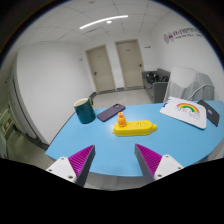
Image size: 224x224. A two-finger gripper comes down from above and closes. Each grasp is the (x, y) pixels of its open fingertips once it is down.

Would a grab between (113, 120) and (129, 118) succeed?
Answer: Yes

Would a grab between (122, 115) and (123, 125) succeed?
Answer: Yes

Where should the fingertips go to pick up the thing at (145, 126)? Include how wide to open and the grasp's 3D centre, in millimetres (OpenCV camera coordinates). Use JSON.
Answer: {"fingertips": [[116, 120], [127, 120]], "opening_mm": 46, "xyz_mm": [37, 33, 335]}

